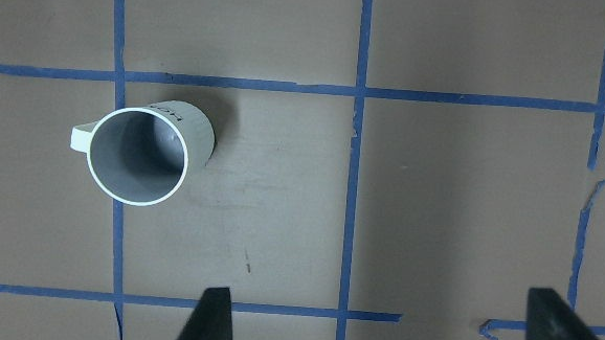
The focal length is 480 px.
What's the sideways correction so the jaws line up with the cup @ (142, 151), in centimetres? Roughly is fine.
21 cm to the left
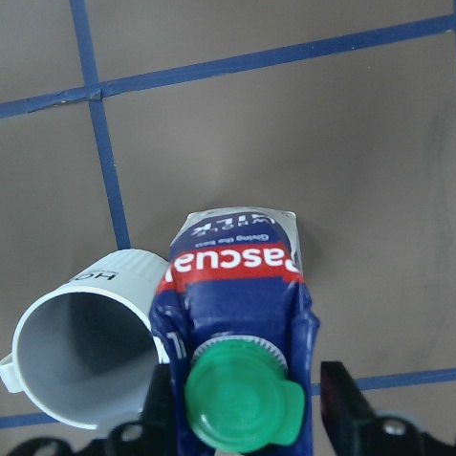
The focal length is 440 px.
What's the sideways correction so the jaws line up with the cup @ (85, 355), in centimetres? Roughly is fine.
10 cm to the left
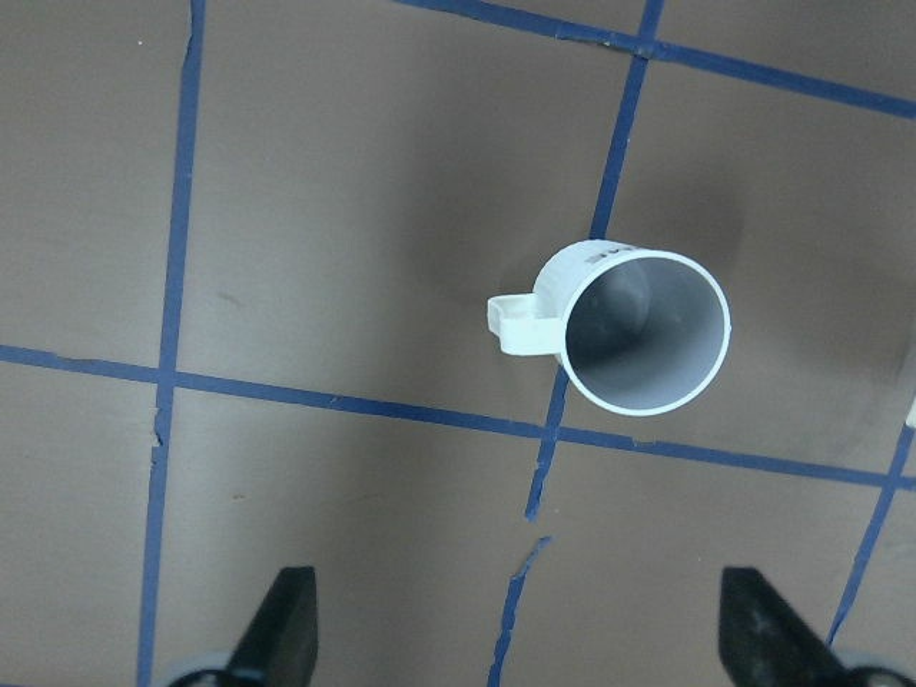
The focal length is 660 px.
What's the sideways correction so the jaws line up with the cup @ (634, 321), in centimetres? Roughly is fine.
10 cm to the right
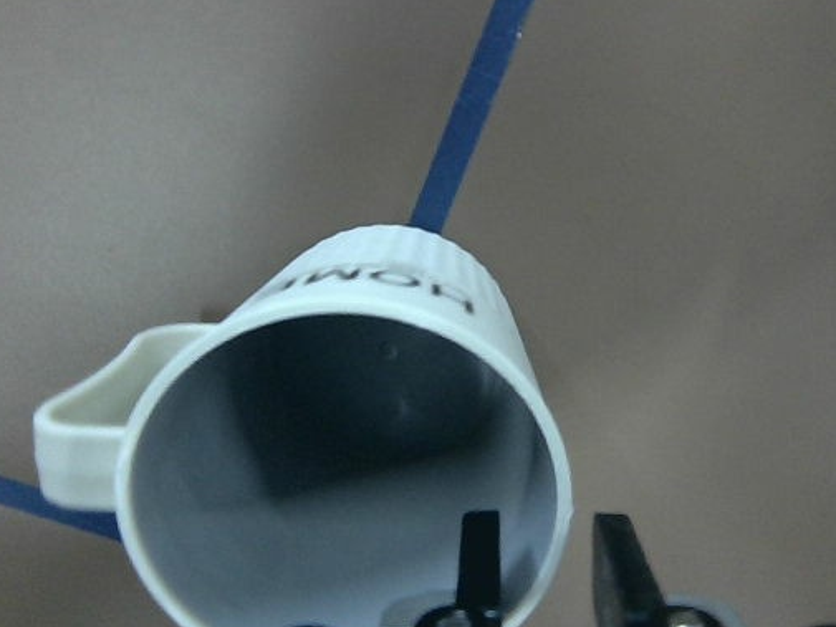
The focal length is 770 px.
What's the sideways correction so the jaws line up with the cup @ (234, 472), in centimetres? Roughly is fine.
7 cm to the left
